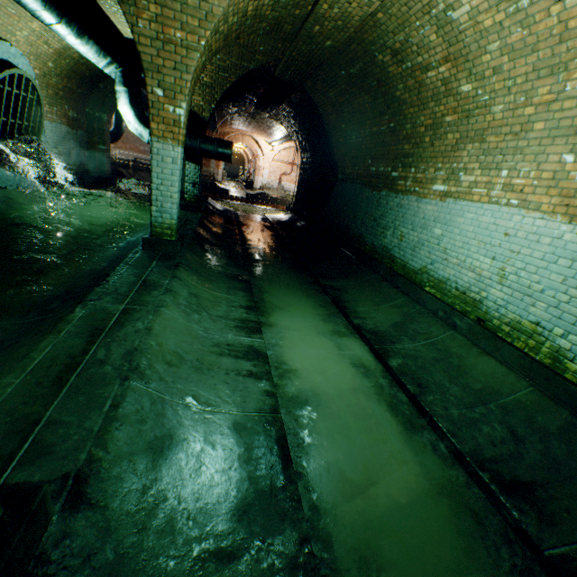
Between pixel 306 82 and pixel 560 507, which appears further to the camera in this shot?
pixel 306 82

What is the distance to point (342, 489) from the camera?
89.3 inches

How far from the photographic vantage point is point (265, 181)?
28484 millimetres

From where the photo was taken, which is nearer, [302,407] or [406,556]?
[406,556]

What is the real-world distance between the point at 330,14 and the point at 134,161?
26.3 metres

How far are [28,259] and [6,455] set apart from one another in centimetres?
479

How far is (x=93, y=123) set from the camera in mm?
12117

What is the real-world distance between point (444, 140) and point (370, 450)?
5.21 meters

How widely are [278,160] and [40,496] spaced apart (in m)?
29.9

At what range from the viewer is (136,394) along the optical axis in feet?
7.13

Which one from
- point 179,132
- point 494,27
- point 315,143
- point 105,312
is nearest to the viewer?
point 105,312

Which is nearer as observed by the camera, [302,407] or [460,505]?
[460,505]

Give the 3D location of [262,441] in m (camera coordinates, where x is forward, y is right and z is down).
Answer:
(2.37, -0.21, 1.26)

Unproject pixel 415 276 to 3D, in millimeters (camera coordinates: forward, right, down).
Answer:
(5723, 2513, -241)

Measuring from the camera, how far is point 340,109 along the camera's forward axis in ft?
27.7

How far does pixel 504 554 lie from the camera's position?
2053mm

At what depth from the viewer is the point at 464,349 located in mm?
4086

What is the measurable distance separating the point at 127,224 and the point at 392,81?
730 centimetres

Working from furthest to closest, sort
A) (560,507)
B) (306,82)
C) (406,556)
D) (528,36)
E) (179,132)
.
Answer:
(306,82)
(179,132)
(528,36)
(560,507)
(406,556)

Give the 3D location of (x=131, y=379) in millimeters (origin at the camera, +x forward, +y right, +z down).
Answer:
(2264, -1234, 711)

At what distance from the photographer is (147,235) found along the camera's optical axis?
521 cm

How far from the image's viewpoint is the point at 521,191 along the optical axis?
3824 millimetres

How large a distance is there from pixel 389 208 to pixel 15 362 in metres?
6.84
